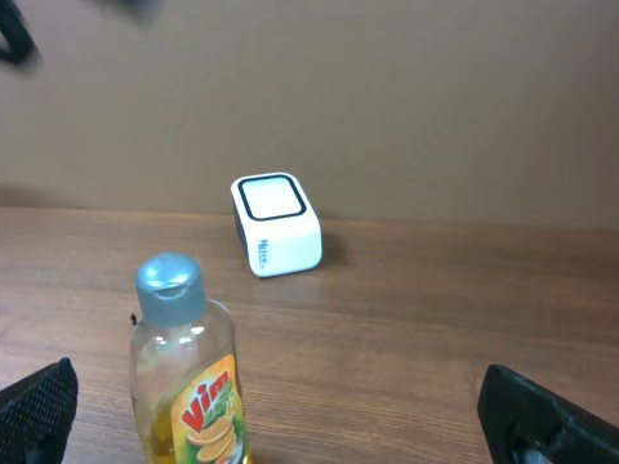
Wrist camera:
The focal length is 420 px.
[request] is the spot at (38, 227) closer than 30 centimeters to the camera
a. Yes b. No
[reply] b
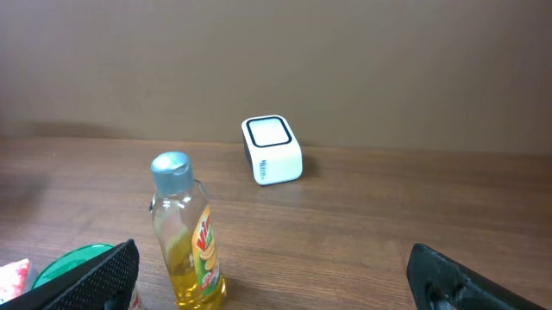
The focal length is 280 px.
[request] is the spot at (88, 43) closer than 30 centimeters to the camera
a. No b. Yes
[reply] a
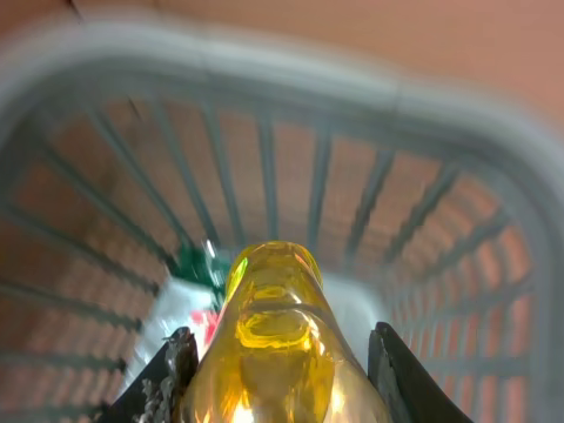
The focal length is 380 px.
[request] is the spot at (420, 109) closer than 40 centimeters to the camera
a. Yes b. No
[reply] a
